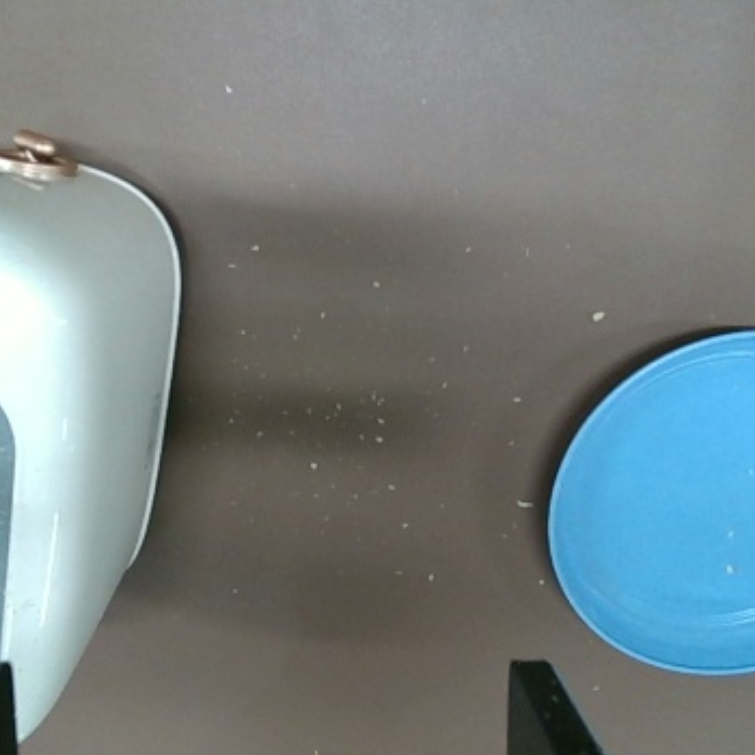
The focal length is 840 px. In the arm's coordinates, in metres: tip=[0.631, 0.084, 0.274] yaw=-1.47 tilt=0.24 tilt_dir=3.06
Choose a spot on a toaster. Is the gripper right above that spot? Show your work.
Toaster: pixel (52, 376)
Where the gripper would land: (320, 310)
Error right in the picture ~ -0.082 m
Error up in the picture ~ 0.020 m (measured parallel to the ground, though from here the point appears below the landing spot)
Picture right, in the arm's axes = (cos(yaw), sin(yaw)) = (cos(-1.47), sin(-1.47)) = (0.101, -0.995)
Picture up, in the arm's axes = (-sin(yaw), cos(yaw)) = (0.995, 0.101)
Move = error right * picture right + error up * picture up = -0.082 * (0.101, -0.995) + 0.020 * (0.995, 0.101) = (0.012, 0.084) m
New position = tip + move = (0.631, 0.084) + (0.012, 0.084) = (0.643, 0.168) m
Distance to move = sqrt(0.012**2 + 0.084**2) = 0.085 m
Lined up (within 0.02 m)? 0.085 >= 0.02, so no
